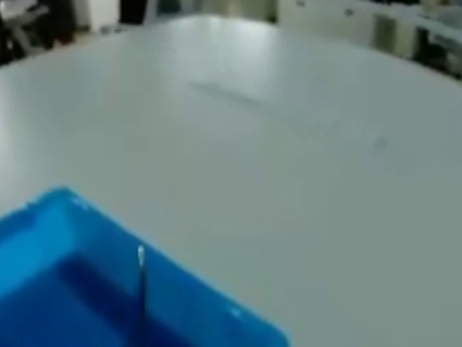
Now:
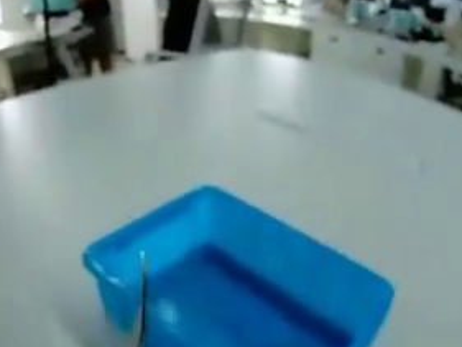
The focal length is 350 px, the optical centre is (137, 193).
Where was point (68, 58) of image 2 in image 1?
[24, 38]
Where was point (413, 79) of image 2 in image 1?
[386, 40]
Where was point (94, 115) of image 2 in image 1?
[9, 104]
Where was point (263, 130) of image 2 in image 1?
[191, 105]
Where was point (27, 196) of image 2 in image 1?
out of view
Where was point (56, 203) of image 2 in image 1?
out of view
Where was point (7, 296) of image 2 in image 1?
out of view
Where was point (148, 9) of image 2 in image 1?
out of view
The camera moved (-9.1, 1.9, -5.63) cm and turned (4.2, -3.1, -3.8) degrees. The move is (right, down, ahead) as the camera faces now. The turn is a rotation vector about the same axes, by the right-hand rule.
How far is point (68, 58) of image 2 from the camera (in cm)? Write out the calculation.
Match in image 1: (24, 38)
Lens distortion: too large to triangulate
Depth ≈ 221.8 cm
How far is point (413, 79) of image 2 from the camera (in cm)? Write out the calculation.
Match in image 1: (386, 40)
Lens distortion: too large to triangulate
Depth ≈ 202.4 cm
